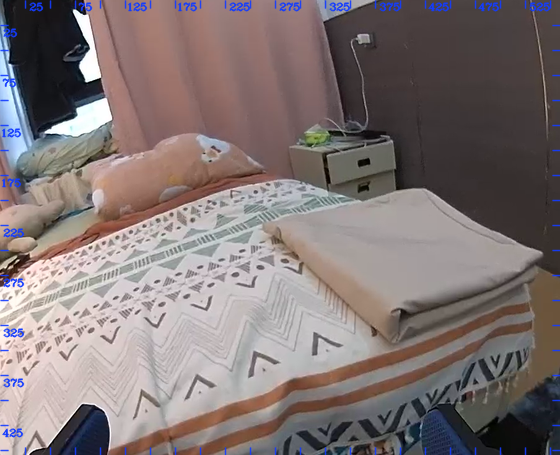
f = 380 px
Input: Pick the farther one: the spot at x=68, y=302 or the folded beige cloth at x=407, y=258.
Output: It's the spot at x=68, y=302.
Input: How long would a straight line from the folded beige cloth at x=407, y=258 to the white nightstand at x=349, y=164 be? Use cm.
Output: 133.3cm or so.
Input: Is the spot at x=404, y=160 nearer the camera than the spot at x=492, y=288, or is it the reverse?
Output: The spot at x=492, y=288 is closest.
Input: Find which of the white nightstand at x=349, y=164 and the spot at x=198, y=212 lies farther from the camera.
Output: The white nightstand at x=349, y=164 sits farther back.
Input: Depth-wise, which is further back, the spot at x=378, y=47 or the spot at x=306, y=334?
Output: Probably the spot at x=378, y=47.
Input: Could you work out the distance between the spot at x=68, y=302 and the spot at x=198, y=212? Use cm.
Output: Somewhere around 47.2cm.
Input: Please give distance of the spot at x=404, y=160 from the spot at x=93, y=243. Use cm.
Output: Estimated: 149.0cm.
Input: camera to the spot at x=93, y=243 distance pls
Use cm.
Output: It's about 107.3cm away.
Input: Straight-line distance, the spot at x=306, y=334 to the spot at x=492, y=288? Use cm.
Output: ~26.8cm
